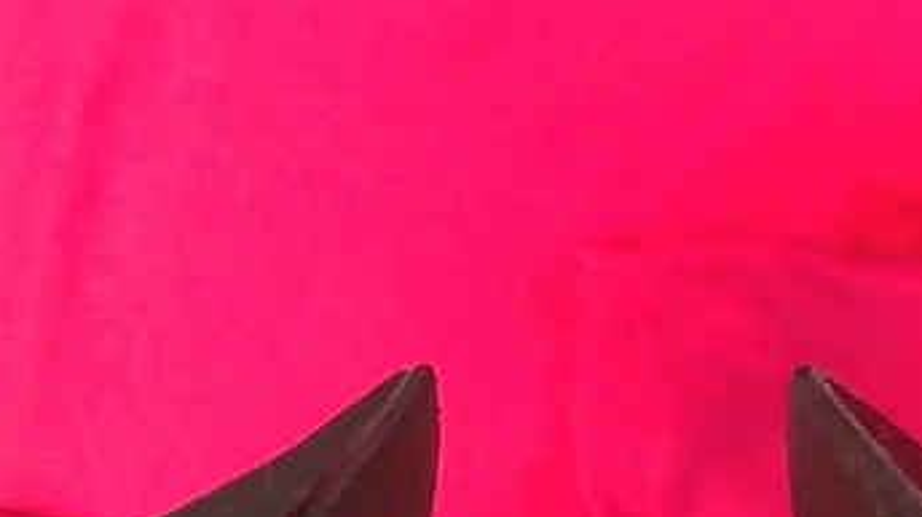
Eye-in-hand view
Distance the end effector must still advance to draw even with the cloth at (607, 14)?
92mm
